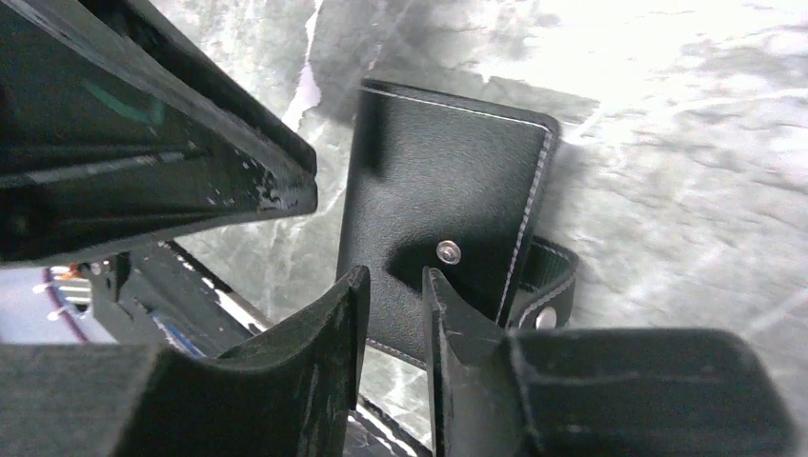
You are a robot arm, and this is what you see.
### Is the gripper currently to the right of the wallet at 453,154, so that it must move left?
nope

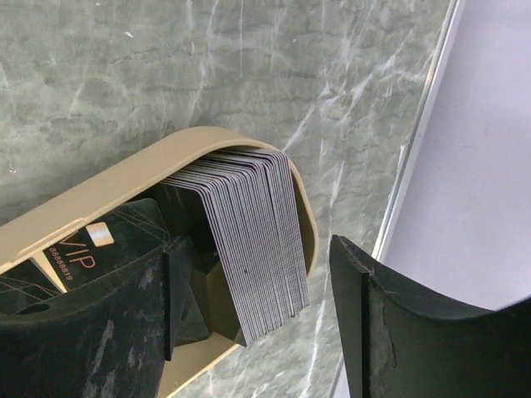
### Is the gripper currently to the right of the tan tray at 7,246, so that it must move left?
yep

